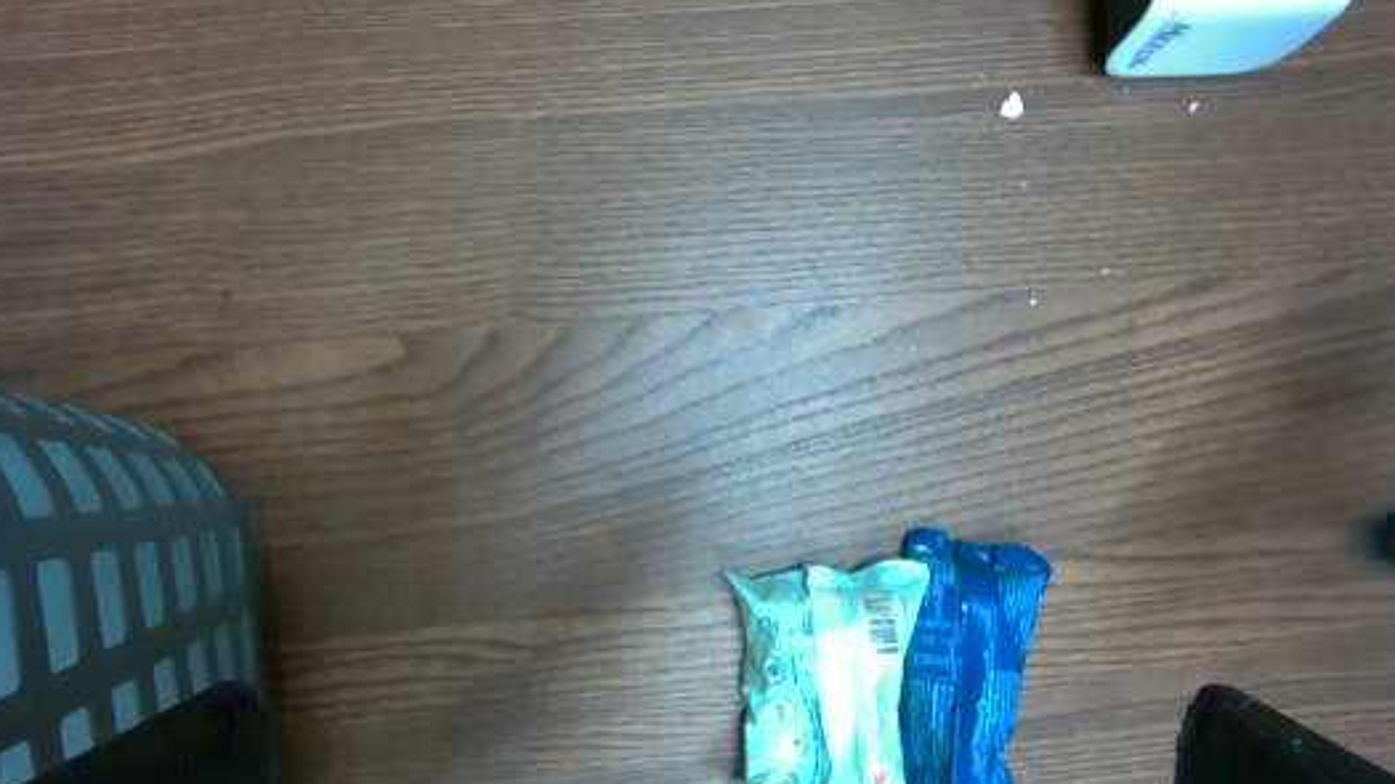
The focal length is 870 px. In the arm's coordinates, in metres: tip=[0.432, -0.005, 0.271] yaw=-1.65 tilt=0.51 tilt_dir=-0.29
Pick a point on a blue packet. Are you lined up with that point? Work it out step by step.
Blue packet: at (963, 753)
Going straight down, the gripper lands at: (632, 530)
Offset right in the picture ≈ 0.133 m
Offset up in the picture ≈ -0.088 m
Picture right, in the arm's axes = (cos(yaw), sin(yaw)) = (cos(-1.65), sin(-1.65)) = (-0.079, -0.997)
Picture up, in the arm's axes = (-sin(yaw), cos(yaw)) = (0.997, -0.079)
Move = offset right × picture right + offset up × picture up = 0.133 × (-0.079, -0.997) + (-0.088) × (0.997, -0.079) = (-0.098, -0.126) m
New position = tip + move = (0.432, -0.005) + (-0.098, -0.126) = (0.334, -0.131) m
Distance to move = √((-0.098)² + (-0.126)²) = 0.160 m
Lined up (within 0.02 m)? 0.160 ≥ 0.02, so no
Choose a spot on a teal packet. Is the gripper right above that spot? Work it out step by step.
Teal packet: at (827, 620)
Going straight down, the gripper lands at: (632, 530)
Offset right in the picture ≈ 0.079 m
Offset up in the picture ≈ -0.035 m
Picture right, in the arm's axes = (cos(yaw), sin(yaw)) = (cos(-1.65), sin(-1.65)) = (-0.079, -0.997)
Picture up, in the arm's axes = (-sin(yaw), cos(yaw)) = (0.997, -0.079)
Move = offset right × picture right + offset up × picture up = 0.079 × (-0.079, -0.997) + (-0.035) × (0.997, -0.079) = (-0.041, -0.076) m
New position = tip + move = (0.432, -0.005) + (-0.041, -0.076) = (0.391, -0.081) m
Distance to move = √((-0.041)² + (-0.076)²) = 0.086 m
Lined up (within 0.02 m)? 0.086 ≥ 0.02, so no
